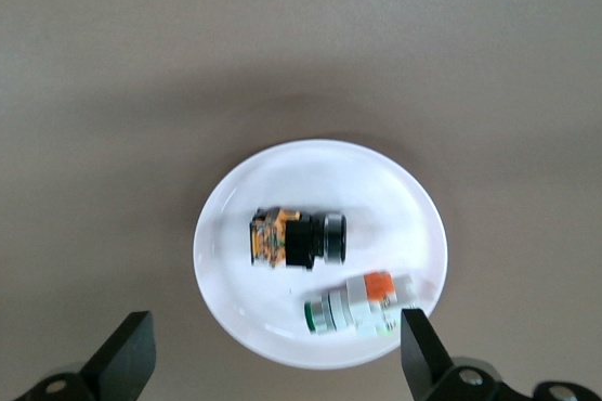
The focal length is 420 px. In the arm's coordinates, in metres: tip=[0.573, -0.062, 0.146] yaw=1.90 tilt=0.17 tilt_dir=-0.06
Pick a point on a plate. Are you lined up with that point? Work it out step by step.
Plate: pixel (312, 183)
Spot straight below the gripper: (300, 191)
Error right in the picture ~ 0.009 m
Error up in the picture ~ 0.007 m
Picture right, in the arm's axes = (cos(yaw), sin(yaw)) = (cos(1.90), sin(1.90)) = (-0.323, 0.946)
Picture up, in the arm's axes = (-sin(yaw), cos(yaw)) = (-0.946, -0.323)
Move = error right * picture right + error up * picture up = 0.009 * (-0.323, 0.946) + 0.007 * (-0.946, -0.323) = (-0.010, 0.006) m
Goal = tip + move = (0.573, -0.062) + (-0.010, 0.006) = (0.563, -0.056) m
Length of the move = sqrt((-0.010)**2 + 0.006**2) = 0.012 m
Lined up (within 0.02 m)? 0.012 < 0.02, so yes
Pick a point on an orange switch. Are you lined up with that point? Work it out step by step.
Orange switch: pixel (298, 237)
Spot straight below the gripper: (300, 191)
Error right in the picture ~ 0.000 m
Error up in the picture ~ -0.024 m
Picture right, in the arm's axes = (cos(yaw), sin(yaw)) = (cos(1.90), sin(1.90)) = (-0.323, 0.946)
Picture up, in the arm's axes = (-sin(yaw), cos(yaw)) = (-0.946, -0.323)
Move = error right * picture right + error up * picture up = 0.000 * (-0.323, 0.946) + (-0.024) * (-0.946, -0.323) = (0.023, 0.008) m
Goal = tip + move = (0.573, -0.062) + (0.023, 0.008) = (0.596, -0.054) m
Length of the move = sqrt(0.023**2 + 0.008**2) = 0.024 m
Lined up (within 0.02 m)? 0.024 >= 0.02, so no
